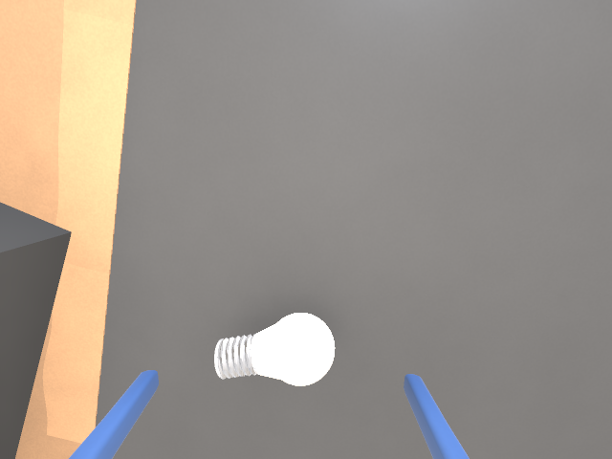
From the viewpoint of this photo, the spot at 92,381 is 11.1cm away.
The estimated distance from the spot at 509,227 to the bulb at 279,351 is 7.6cm.
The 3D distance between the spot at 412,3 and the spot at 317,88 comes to 3.2cm.
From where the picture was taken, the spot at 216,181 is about 9.2cm away.
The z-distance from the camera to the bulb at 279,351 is 8.3cm.
